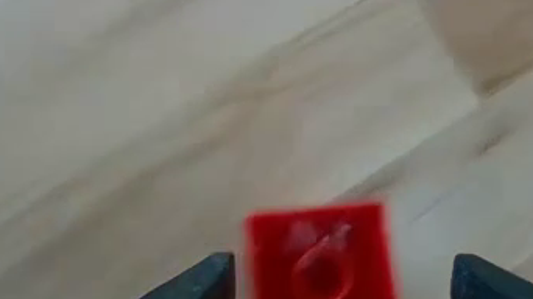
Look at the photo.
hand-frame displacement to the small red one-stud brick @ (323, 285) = 0.006 m to the left; 0.004 m down; 0.005 m forward.
